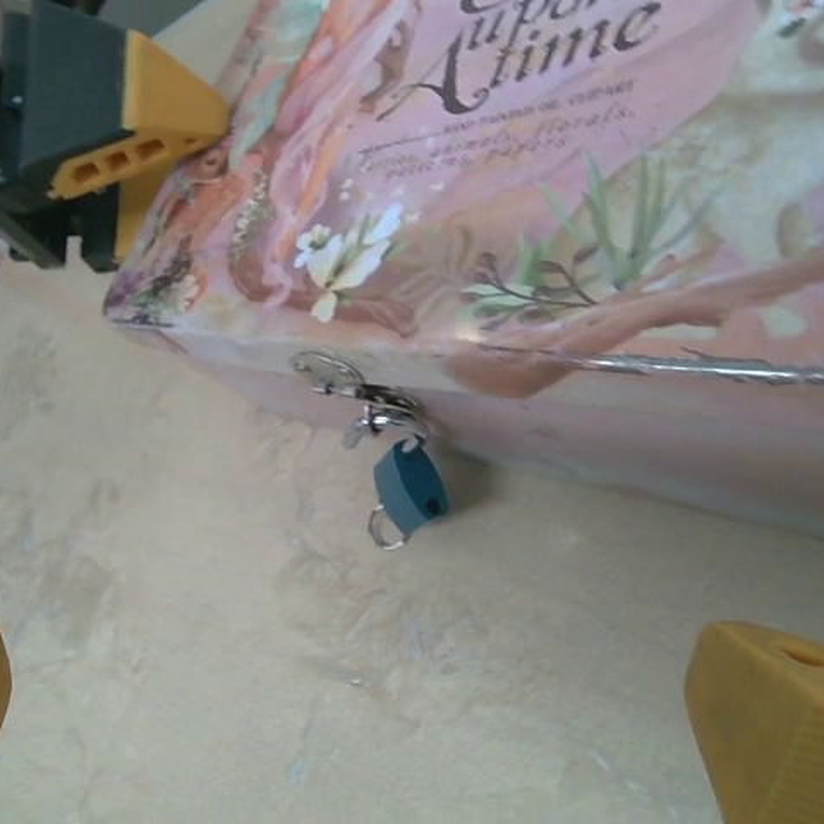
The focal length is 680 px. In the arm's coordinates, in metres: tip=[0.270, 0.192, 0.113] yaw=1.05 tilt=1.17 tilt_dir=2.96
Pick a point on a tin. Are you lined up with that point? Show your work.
Tin: at (620, 206)
Spot straight below the gripper: (612, 737)
Offset right in the picture ≈ 0.049 m
Offset up in the picture ≈ 0.068 m
Picture right, in the arm's axes = (cos(yaw), sin(yaw)) = (cos(1.05), sin(1.05)) = (0.498, 0.867)
Picture up, in the arm's axes = (-sin(yaw), cos(yaw)) = (-0.867, 0.498)
Move = offset right × picture right + offset up × picture up = 0.049 × (0.498, 0.867) + 0.068 × (-0.867, 0.498) = (-0.035, 0.076) m
Goal = tip + move = (0.270, 0.192) + (-0.035, 0.076) = (0.235, 0.268) m
Distance to move = √((-0.035)² + 0.076²) = 0.084 m
Lined up (within 0.02 m)? 0.084 ≥ 0.02, so no
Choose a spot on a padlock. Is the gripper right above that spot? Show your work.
Padlock: at (409, 486)
Spot straight below the gripper: (612, 737)
Offset right in the picture ≈ -0.033 m
Offset up in the picture ≈ 0.064 m
Picture right, in the arm's axes = (cos(yaw), sin(yaw)) = (cos(1.05), sin(1.05)) = (0.498, 0.867)
Picture up, in the arm's axes = (-sin(yaw), cos(yaw)) = (-0.867, 0.498)
Move = offset right × picture right + offset up × picture up = -0.033 × (0.498, 0.867) + 0.064 × (-0.867, 0.498) = (-0.072, 0.003) m
Goal = tip + move = (0.270, 0.192) + (-0.072, 0.003) = (0.198, 0.195) m
Distance to move = √((-0.072)² + 0.003²) = 0.072 m
Lined up (within 0.02 m)? 0.072 ≥ 0.02, so no
